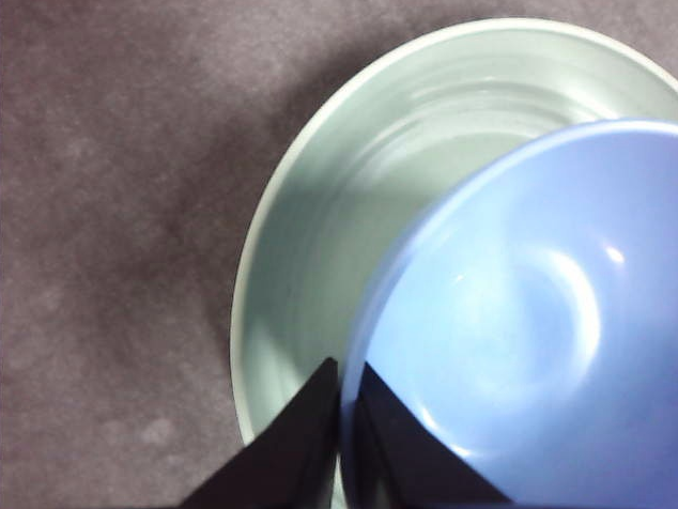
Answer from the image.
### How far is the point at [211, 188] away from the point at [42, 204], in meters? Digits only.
0.047

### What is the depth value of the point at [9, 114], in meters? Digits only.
0.139

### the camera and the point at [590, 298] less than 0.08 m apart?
nope

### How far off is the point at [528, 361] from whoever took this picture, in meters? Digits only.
0.158

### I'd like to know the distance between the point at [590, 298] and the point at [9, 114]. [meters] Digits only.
0.184

